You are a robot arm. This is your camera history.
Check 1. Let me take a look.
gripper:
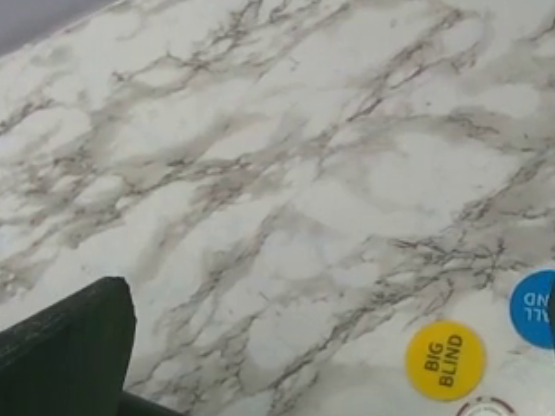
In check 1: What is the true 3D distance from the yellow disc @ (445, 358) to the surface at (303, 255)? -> About 12.7 centimetres.
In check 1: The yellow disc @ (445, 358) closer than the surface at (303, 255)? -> Yes.
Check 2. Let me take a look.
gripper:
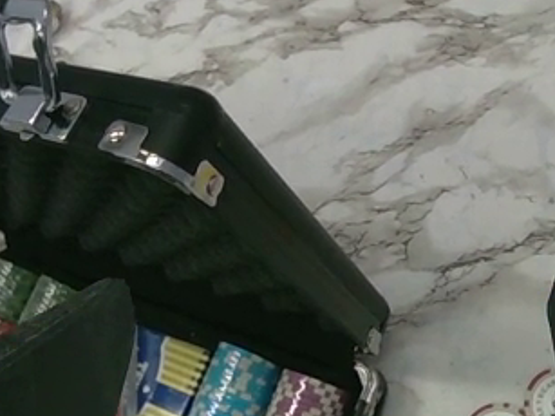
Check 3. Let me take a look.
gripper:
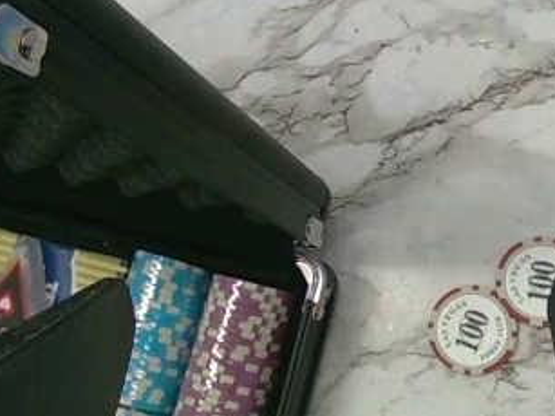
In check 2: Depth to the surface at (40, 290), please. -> About 46.8 centimetres.
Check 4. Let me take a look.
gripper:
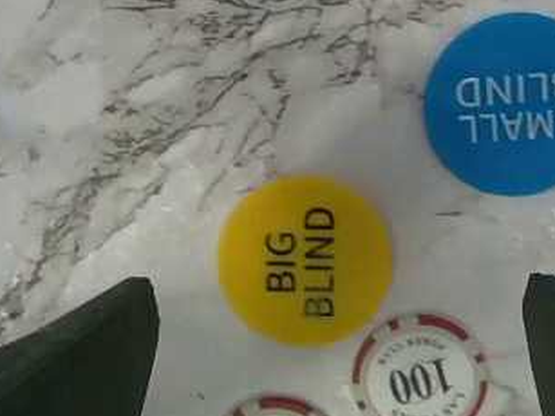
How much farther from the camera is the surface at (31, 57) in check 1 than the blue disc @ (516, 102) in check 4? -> 51.0 centimetres.
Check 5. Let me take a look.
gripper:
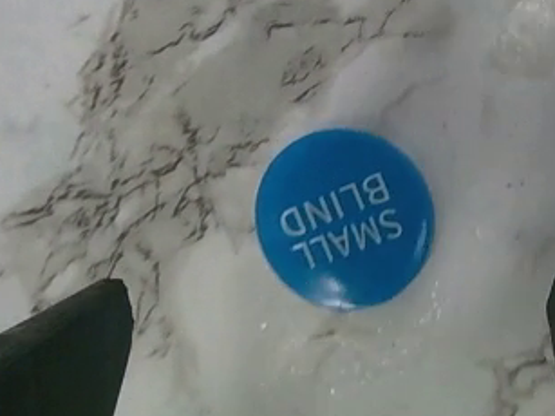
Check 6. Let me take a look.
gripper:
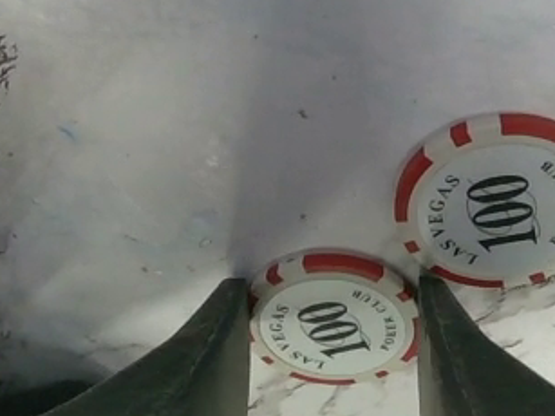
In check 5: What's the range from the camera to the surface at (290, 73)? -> About 19.5 centimetres.
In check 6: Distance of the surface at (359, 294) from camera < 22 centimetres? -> Yes.
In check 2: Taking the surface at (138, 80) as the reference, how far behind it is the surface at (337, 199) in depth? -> About 23.9 centimetres.
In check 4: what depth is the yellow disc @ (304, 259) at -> About 20.6 centimetres.
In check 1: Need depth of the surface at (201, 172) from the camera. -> About 57.2 centimetres.
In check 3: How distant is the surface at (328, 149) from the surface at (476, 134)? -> About 7.5 centimetres.
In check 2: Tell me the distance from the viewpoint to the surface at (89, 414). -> About 13.0 centimetres.
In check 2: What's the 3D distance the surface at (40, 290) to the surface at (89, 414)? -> About 35.7 centimetres.
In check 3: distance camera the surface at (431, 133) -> About 34.1 centimetres.
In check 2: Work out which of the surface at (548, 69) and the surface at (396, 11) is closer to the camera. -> The surface at (548, 69).
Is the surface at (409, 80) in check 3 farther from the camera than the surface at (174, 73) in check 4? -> Yes.
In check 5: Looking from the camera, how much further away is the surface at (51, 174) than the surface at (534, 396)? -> About 5.0 centimetres.
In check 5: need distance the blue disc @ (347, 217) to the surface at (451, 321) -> About 4.0 centimetres.
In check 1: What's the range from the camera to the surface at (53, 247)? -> About 59.4 centimetres.
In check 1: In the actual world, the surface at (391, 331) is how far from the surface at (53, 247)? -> About 28.9 centimetres.
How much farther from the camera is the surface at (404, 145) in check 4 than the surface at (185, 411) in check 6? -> 11.3 centimetres.
